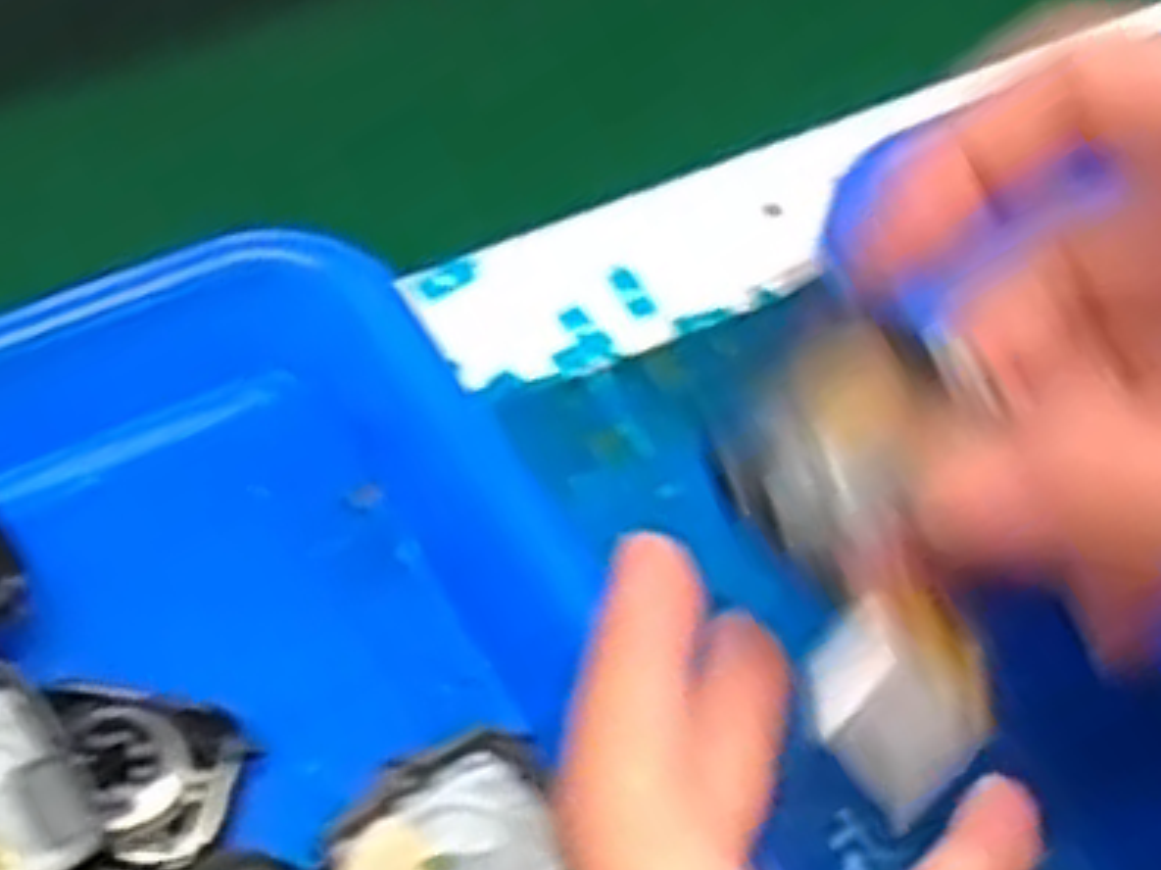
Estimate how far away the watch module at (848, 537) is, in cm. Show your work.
Endpoints: (848, 297), (894, 830)
True size ≈ 7.5 cm
Size in pixels = √((894 − 848)² + (830 − 297)²) = 535 px
Focal length ≈ 1840 px
Depth = focal length × true size / size in pixels = 1840 × 7.5 / 535 = 25.8 cm
